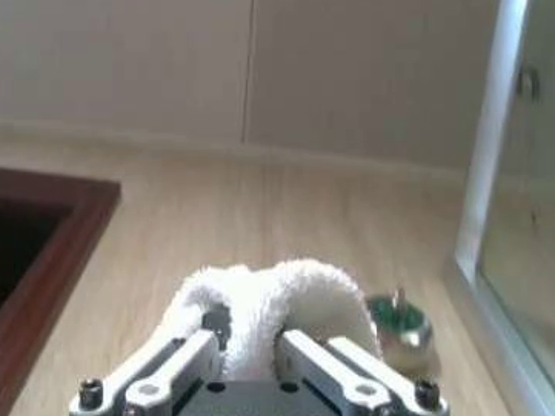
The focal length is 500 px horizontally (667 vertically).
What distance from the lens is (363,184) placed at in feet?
3.281

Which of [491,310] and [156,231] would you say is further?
[156,231]

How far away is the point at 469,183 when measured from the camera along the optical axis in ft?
2.358

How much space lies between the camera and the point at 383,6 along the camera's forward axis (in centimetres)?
97.4

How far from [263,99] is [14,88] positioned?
20.56 inches

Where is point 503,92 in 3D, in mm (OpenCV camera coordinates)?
(280, -110, 663)

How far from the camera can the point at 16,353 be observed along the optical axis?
1.641ft

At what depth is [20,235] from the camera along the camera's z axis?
75.4 centimetres

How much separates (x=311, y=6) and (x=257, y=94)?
0.542 ft

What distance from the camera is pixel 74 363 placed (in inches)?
20.61

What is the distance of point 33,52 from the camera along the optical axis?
3.160 ft

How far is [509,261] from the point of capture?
0.682 m

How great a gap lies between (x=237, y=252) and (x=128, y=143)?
40.1cm

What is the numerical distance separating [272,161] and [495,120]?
0.455m

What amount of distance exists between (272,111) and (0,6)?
22.66 inches

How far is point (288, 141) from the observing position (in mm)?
1039

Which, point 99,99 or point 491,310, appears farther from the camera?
point 99,99

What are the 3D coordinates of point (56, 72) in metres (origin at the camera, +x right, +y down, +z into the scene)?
(-0.459, -0.209, 0.977)

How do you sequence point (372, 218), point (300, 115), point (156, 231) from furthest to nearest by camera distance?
1. point (300, 115)
2. point (372, 218)
3. point (156, 231)

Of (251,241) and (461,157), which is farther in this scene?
(461,157)

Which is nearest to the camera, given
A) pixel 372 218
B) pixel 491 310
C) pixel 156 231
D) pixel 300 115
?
pixel 491 310

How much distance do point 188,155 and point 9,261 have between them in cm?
37.4

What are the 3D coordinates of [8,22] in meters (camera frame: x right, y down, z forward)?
(-0.548, -0.284, 0.943)
